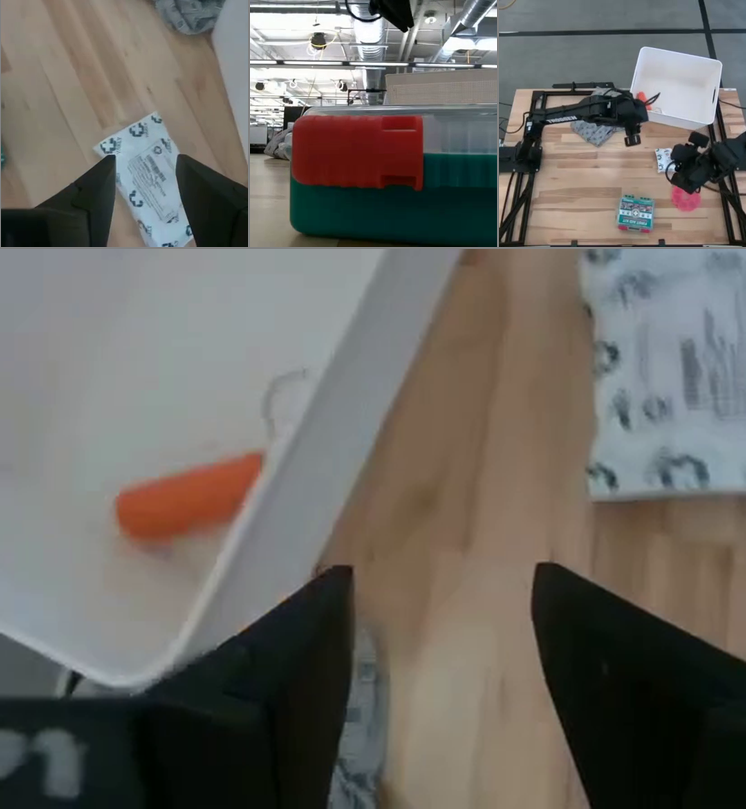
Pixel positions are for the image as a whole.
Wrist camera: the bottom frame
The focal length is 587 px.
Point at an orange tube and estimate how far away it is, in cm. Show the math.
Position in the image: (188, 497)
Edges: (185, 471), (202, 530)
Span in pixels = √((202 − 185)² + (530 − 471)²) = 61 px
Actual span ≈ 4.2 cm
Depth = focal length × actual span ÷ span in pixels = 587 × 4.2 ÷ 61 = 40.4 cm
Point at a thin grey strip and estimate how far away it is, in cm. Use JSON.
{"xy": [266, 405], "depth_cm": 41.9}
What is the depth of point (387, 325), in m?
0.285
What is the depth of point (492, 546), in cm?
38.3
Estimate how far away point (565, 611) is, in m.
0.089
